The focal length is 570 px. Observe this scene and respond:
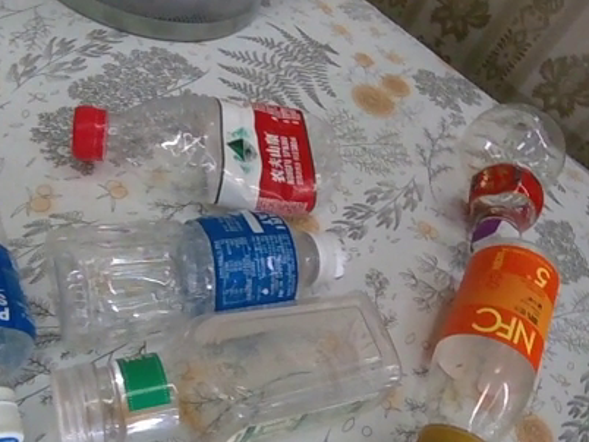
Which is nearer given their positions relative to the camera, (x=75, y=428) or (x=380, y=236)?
(x=75, y=428)

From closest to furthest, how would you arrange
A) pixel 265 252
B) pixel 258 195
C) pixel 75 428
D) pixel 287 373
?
pixel 75 428
pixel 287 373
pixel 265 252
pixel 258 195

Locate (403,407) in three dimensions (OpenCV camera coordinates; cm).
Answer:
(6.5, 11.2, 33.6)

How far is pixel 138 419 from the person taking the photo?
0.235 m

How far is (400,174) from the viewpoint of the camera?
469 mm

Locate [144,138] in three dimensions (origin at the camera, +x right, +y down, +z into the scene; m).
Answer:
(-0.091, -0.050, 0.347)

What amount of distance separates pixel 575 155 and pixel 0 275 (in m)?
0.614

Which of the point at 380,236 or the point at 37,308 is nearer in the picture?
the point at 37,308

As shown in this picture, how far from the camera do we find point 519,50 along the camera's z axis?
638 millimetres

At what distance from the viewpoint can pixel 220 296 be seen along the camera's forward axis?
28.0cm

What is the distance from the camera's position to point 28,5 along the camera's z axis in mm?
437

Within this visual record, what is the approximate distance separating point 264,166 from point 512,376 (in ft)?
0.628

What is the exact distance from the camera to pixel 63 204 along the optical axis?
339mm

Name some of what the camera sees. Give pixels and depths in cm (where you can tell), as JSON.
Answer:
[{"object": "blue-labelled bottle", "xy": [195, 265], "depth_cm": 27.5}, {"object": "red-labelled bottle", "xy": [232, 155], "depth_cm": 35.5}, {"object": "green-banded clear bottle", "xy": [232, 382]}, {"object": "orange bottle", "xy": [493, 346], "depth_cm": 31.7}]

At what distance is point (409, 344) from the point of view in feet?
1.203

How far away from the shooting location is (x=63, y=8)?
1.473 feet

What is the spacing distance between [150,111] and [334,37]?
0.878ft

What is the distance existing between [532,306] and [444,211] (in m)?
0.138
